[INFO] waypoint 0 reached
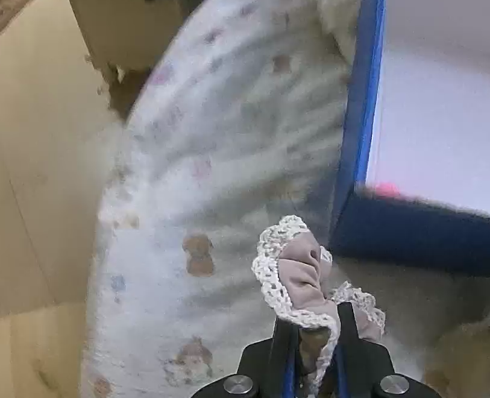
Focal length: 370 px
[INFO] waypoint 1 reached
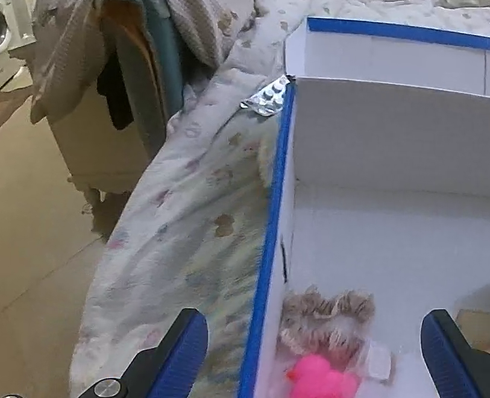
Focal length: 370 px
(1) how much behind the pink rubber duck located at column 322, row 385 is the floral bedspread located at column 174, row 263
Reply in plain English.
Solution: 12.6 cm behind.
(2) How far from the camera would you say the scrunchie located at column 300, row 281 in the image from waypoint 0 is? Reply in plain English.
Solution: Roughly 10.1 cm.
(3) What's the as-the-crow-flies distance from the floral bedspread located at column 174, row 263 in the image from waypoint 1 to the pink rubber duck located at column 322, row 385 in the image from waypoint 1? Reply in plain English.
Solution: 18.1 cm
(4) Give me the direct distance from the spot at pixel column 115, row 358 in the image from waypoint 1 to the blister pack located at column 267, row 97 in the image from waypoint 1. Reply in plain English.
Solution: Close to 42.2 cm.
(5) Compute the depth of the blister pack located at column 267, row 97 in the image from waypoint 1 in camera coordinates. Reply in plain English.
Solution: It's roughly 55.6 cm from the lens.
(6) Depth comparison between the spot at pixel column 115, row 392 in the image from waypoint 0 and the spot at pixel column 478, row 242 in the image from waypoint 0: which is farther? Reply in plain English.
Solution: The spot at pixel column 115, row 392 in the image from waypoint 0 is further.
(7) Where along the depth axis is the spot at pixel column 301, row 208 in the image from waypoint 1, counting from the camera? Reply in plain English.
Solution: About 34.5 cm from the camera.
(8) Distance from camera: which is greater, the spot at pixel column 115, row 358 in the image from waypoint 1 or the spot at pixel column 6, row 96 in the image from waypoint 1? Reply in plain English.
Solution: That's the spot at pixel column 6, row 96 in the image from waypoint 1.
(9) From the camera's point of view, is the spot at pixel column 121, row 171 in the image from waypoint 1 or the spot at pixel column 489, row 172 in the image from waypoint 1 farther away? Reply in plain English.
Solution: I'd go with the spot at pixel column 121, row 171 in the image from waypoint 1.
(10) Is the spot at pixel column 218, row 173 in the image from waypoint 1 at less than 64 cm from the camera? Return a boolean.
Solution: true
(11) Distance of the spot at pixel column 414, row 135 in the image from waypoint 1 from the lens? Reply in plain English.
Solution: It's roughly 28.2 cm from the lens.
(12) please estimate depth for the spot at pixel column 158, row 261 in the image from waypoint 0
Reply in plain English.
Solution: I'd estimate 24.0 cm.
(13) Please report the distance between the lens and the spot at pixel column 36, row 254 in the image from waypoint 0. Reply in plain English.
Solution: Maybe 84.9 cm.
